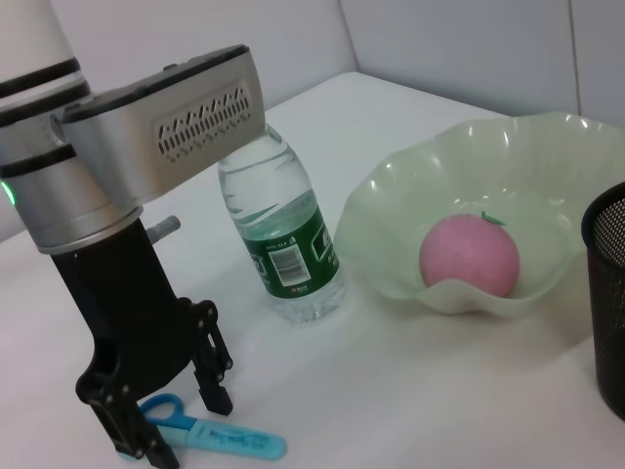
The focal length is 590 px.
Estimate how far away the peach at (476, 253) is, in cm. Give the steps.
Physical size ~ 6.2 cm
Endpoints: (421, 246), (520, 260)
Size in pixels = sqrt((520 - 421)**2 + (260 - 246)**2) = 100 px
Depth = focal length * physical size / size in pixels = 590 * 6.2 / 100 = 36.6 cm
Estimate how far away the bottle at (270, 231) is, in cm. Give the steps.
Physical size ~ 5.8 cm
Endpoints: (244, 244), (319, 208)
Size in pixels = sqrt((319 - 244)**2 + (244 - 208)**2) = 83 px
Depth = focal length * physical size / size in pixels = 590 * 5.8 / 83 = 41.2 cm
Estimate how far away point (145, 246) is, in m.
0.307
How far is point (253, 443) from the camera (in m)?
0.358
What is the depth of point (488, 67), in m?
0.617
